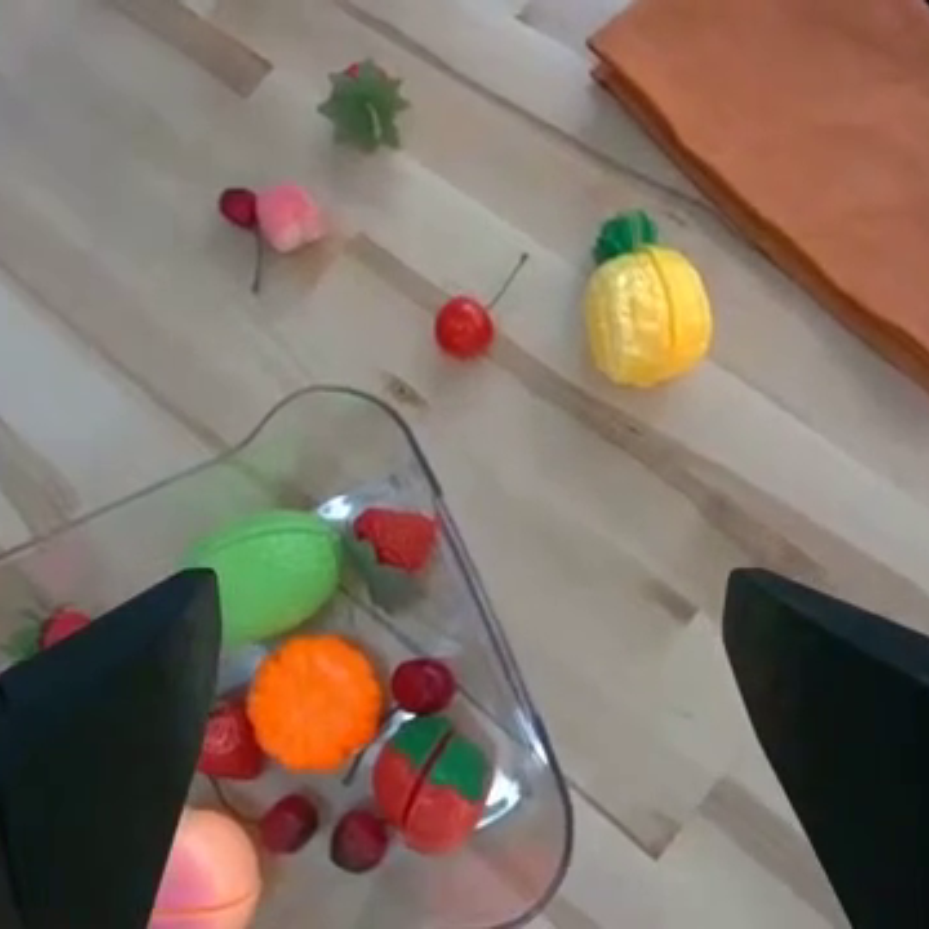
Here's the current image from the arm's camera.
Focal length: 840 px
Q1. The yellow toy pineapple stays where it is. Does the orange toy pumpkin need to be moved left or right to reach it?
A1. right

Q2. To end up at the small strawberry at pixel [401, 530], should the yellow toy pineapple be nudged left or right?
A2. left

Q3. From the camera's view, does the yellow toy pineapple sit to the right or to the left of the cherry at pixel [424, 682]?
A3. right

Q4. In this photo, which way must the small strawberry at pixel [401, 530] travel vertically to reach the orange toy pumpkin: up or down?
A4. down

